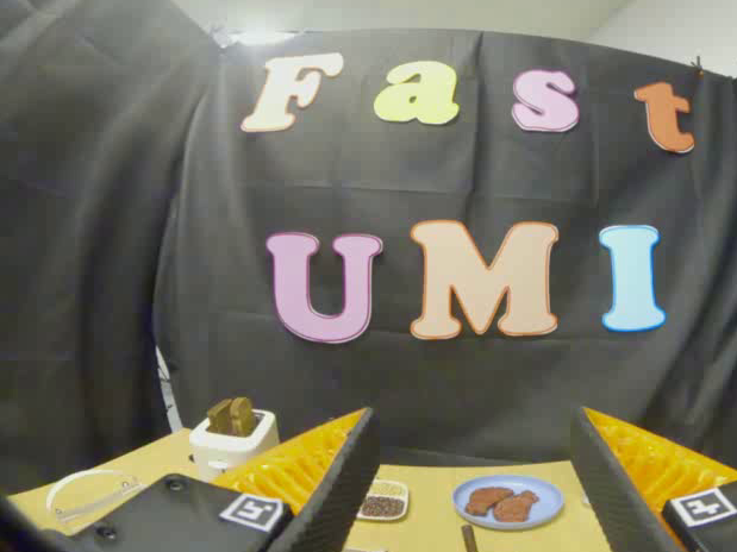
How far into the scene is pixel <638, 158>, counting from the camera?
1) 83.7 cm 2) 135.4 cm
1)
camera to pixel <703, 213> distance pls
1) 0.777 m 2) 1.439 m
1)
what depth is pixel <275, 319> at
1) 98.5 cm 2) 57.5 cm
1)
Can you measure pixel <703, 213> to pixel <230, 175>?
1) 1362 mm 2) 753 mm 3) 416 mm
1)
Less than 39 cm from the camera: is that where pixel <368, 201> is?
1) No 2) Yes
1)
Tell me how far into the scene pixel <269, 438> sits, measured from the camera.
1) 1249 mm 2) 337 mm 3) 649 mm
3)
